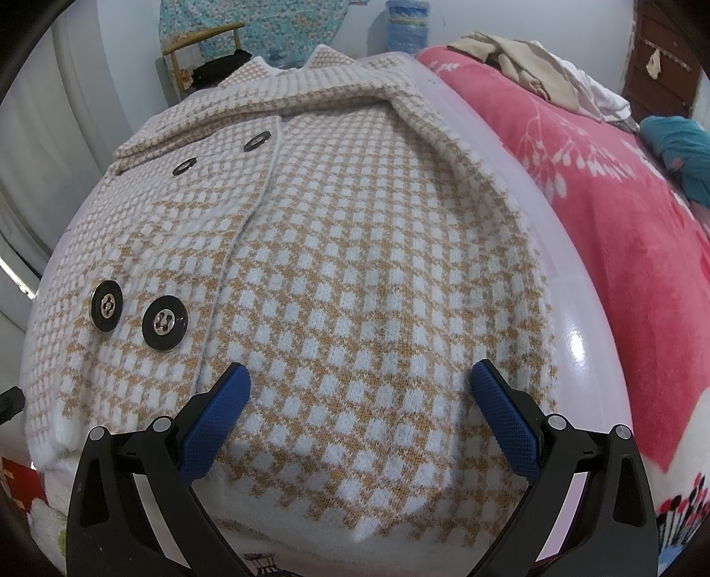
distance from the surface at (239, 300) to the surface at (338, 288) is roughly 0.04 m
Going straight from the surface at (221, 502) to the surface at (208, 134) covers 0.33 m.
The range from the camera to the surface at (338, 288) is 0.12 m.
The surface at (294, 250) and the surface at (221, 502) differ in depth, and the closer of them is the surface at (221, 502).
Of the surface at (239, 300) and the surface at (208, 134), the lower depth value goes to the surface at (239, 300).
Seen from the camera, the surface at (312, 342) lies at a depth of 0.11 m.
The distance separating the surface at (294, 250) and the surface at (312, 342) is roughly 0.05 m.
